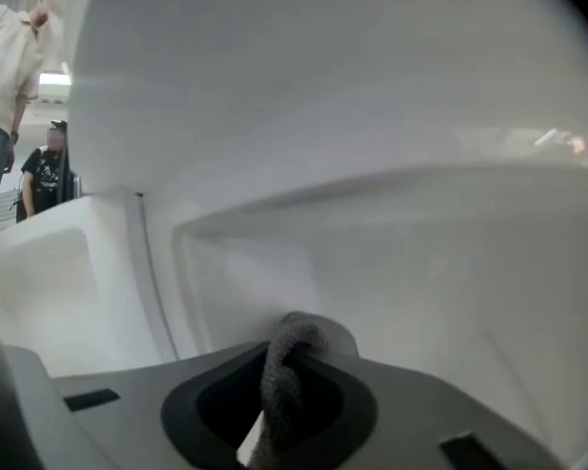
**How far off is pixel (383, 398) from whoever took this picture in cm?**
I'd estimate 4.2cm.

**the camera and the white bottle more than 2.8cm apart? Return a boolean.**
I can't see the white bottle here.

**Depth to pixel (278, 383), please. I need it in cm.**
7.1cm.

